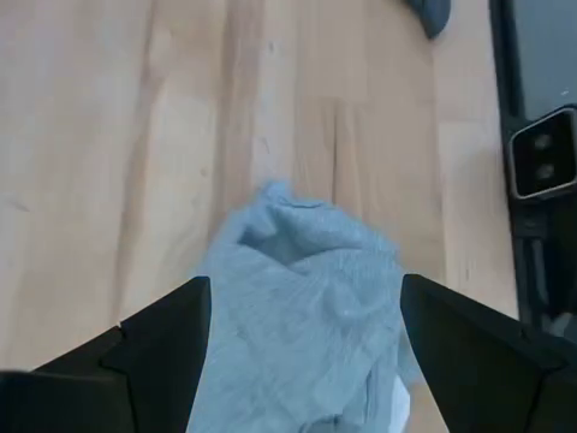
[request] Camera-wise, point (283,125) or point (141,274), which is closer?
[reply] point (141,274)
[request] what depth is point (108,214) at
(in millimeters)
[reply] 208 mm
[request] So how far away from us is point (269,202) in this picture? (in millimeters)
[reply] 204 mm
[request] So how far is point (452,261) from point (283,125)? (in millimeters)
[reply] 129 mm
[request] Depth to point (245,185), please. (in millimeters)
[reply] 224 mm
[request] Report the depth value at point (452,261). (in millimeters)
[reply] 234 mm
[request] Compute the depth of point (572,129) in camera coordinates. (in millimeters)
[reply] 208 mm
